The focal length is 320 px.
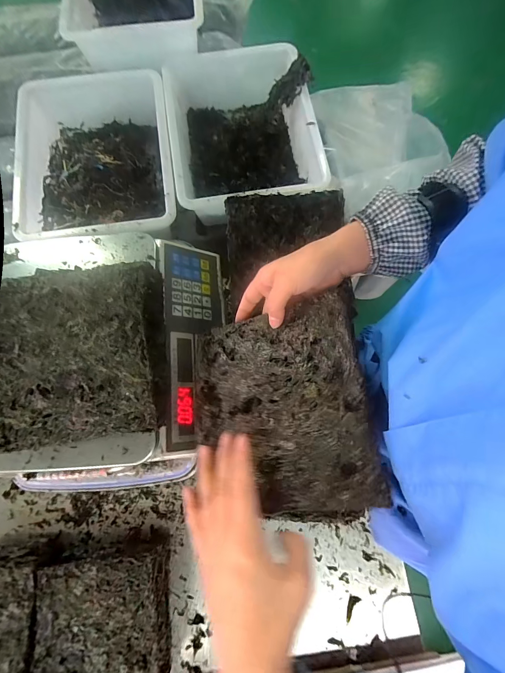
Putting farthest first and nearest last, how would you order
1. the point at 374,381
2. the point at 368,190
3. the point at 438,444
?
the point at 368,190, the point at 374,381, the point at 438,444

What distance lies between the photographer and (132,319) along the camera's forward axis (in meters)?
0.370

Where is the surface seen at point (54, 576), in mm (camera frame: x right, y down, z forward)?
(-309, 373, 506)

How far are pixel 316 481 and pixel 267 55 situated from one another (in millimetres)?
786

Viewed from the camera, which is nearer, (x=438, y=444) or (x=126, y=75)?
(x=438, y=444)

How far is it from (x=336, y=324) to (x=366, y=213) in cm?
11.4

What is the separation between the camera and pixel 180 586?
1.912 ft

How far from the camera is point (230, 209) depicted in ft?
1.600

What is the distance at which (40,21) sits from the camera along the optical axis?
0.787 m

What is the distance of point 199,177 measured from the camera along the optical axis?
0.659 meters

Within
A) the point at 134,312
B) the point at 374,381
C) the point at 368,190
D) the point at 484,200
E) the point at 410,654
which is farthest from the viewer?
the point at 368,190

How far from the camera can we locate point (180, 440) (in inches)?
17.09

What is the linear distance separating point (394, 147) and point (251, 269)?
3.584ft

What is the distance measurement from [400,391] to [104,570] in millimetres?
539

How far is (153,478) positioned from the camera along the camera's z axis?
0.493 m

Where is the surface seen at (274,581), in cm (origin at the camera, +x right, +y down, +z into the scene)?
(1.6, 17.4, 23.1)

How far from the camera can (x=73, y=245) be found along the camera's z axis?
468 millimetres

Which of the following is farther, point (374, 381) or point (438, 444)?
point (374, 381)

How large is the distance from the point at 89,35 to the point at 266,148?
39.9 centimetres

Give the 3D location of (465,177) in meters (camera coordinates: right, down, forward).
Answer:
(0.200, -0.149, 0.300)

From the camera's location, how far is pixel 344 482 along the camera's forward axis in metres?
0.280

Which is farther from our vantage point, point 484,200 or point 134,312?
point 134,312

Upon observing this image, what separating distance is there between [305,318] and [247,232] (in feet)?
0.696
